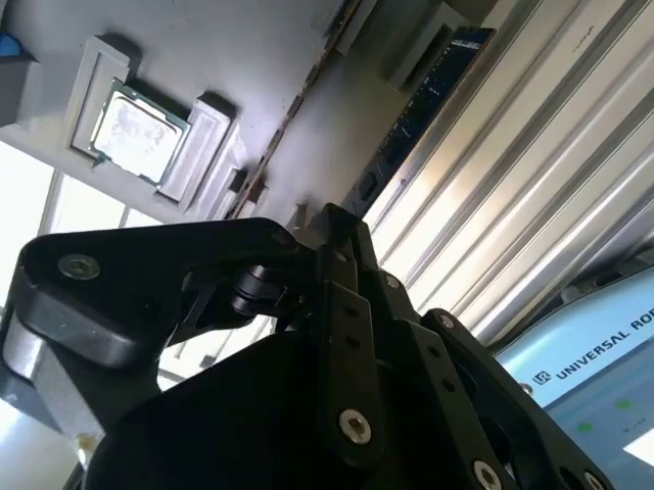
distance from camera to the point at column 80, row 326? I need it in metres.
Maybe 0.066 metres.

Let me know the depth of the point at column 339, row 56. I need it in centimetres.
Approximately 17.7 centimetres.

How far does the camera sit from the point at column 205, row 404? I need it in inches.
About 2.6 inches.

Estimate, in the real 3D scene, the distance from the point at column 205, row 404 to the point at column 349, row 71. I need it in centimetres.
Roughly 15.7 centimetres.

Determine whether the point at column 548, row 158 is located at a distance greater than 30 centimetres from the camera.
no

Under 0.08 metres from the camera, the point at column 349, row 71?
no

